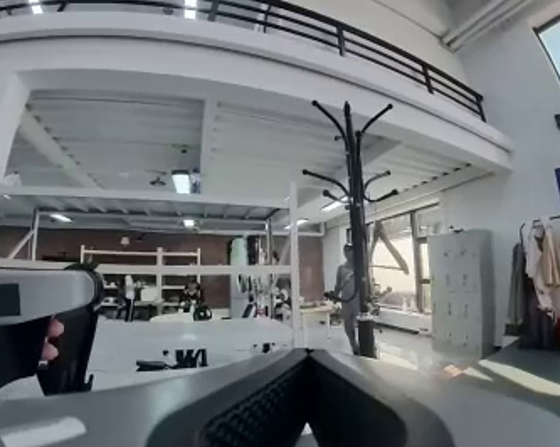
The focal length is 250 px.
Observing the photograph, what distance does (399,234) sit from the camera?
15.607ft

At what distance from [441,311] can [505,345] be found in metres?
1.061

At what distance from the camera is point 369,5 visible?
2.751m

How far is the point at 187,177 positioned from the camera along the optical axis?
2985mm

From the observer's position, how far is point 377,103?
1.944 metres

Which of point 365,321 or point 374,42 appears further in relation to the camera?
point 374,42

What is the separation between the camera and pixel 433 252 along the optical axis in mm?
3360

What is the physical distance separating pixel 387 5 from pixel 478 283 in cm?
413.1

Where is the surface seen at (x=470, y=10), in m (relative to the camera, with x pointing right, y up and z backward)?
(2.920, 3.508, -2.686)

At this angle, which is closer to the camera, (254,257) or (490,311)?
(254,257)

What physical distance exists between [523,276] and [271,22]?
13.119 feet

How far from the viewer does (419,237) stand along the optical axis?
14.100 feet

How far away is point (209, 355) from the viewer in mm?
3332

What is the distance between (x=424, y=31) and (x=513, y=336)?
478.6 centimetres

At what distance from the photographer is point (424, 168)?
3.434 meters

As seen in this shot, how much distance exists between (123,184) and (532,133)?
6.039 m

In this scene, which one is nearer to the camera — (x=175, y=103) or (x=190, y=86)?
(x=190, y=86)

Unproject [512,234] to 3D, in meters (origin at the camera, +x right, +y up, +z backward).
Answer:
(3.111, -0.138, -2.596)

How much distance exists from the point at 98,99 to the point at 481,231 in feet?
15.241

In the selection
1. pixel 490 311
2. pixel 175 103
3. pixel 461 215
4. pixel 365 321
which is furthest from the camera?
pixel 461 215

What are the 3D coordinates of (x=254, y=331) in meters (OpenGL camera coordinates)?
(-0.174, -0.699, -1.577)

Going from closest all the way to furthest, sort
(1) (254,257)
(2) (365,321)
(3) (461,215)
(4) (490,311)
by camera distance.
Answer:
1. (2) (365,321)
2. (1) (254,257)
3. (4) (490,311)
4. (3) (461,215)

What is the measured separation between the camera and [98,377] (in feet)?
4.742
